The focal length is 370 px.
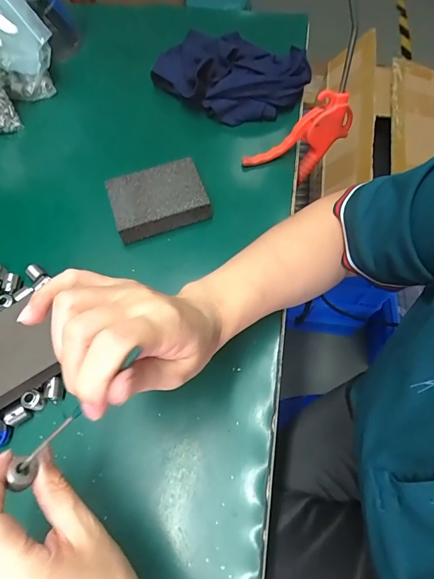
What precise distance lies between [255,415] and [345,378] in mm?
838

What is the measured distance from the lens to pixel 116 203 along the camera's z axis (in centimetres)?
39.6

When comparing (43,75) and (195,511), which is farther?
(43,75)

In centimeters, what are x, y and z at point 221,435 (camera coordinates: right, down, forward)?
(0.4, 12.4, 31.9)

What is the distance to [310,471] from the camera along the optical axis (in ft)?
1.388

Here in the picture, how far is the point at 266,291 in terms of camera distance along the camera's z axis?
11.99 inches

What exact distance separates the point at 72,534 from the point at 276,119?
0.468 metres

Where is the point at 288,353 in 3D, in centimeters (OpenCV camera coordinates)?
(20.4, 18.2, 106.5)

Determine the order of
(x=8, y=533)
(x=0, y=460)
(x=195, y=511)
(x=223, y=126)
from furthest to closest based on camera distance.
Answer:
1. (x=223, y=126)
2. (x=195, y=511)
3. (x=0, y=460)
4. (x=8, y=533)

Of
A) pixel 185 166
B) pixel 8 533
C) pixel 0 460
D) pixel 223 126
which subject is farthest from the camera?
pixel 223 126

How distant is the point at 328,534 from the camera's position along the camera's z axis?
0.364 meters

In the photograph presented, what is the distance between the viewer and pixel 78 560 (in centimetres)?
20.0

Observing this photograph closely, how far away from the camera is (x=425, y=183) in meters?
0.265

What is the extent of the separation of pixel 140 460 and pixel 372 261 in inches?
10.01

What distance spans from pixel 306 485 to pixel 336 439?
6.2cm

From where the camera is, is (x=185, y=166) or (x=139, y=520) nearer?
(x=139, y=520)

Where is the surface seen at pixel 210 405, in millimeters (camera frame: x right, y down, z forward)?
(-5, 102, 328)

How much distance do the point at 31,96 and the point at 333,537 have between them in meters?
0.628

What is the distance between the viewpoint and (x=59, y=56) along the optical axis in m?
0.526

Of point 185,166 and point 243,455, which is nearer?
point 243,455

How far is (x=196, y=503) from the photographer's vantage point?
29.6cm

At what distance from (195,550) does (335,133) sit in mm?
425

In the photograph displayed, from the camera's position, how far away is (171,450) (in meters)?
0.315
